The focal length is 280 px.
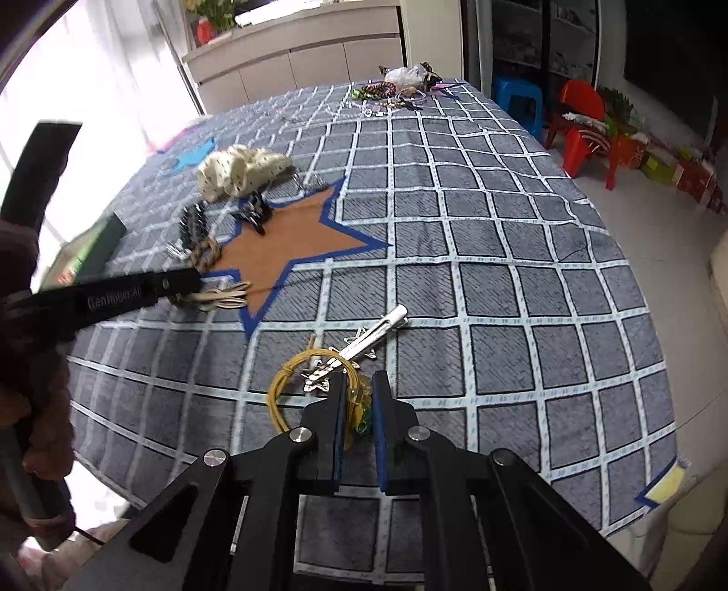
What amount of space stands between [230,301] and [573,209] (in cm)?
28.6

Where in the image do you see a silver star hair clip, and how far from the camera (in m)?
[364, 341], 0.142 m

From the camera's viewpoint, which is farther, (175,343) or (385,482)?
(175,343)

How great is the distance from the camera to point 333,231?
0.644 feet

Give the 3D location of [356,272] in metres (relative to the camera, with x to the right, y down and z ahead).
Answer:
(0.001, -0.024, 0.172)

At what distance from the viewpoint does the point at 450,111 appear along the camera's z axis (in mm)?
325

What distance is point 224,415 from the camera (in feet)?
0.442

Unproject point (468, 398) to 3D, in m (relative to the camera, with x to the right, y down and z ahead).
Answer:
(0.054, 0.042, 0.123)

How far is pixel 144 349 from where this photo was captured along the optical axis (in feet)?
0.543

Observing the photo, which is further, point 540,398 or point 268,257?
point 268,257

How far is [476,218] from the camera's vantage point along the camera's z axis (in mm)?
185

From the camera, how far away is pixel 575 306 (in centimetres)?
13.8

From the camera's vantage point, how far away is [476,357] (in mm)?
132

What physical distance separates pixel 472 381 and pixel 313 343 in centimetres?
8.6

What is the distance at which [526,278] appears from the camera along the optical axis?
0.153 metres

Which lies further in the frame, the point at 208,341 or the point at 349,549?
the point at 208,341

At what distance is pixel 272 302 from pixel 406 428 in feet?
0.395

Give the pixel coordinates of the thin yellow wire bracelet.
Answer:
(291,377)

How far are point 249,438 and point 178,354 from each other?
81 millimetres
